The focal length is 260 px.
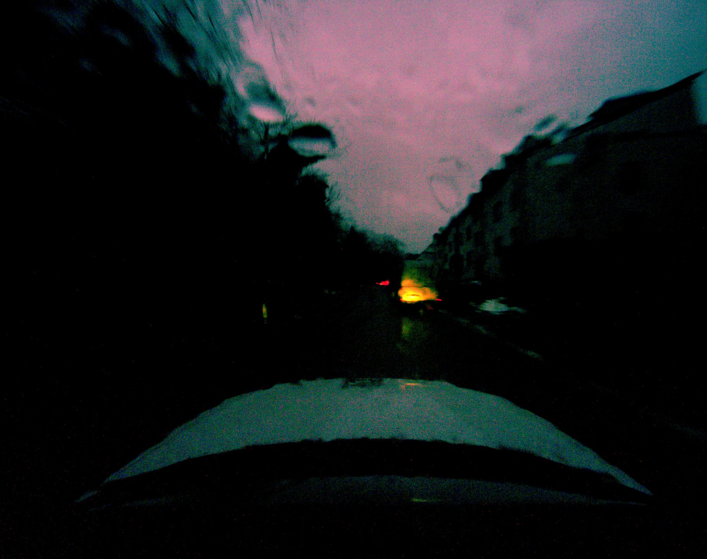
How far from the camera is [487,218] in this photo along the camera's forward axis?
77.3ft

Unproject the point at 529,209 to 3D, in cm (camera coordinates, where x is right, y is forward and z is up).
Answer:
(1092, 1689, 433)

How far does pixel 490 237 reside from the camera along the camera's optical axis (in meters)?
23.0

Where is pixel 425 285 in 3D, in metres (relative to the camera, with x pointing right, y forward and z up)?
(3.27, 12.91, -0.35)

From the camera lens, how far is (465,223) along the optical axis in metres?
30.1

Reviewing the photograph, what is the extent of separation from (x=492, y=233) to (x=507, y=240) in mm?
2889

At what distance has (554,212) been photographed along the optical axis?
16691 mm

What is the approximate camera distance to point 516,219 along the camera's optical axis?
18.3 meters

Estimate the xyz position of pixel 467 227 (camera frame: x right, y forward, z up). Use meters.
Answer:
(12.50, 30.45, 5.69)

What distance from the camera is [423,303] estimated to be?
504 inches

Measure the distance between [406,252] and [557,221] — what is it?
11.0 meters

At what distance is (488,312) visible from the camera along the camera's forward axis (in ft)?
38.9

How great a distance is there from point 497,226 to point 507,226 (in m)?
1.80

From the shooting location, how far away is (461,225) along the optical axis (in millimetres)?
31766

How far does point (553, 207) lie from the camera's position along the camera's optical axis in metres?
16.7
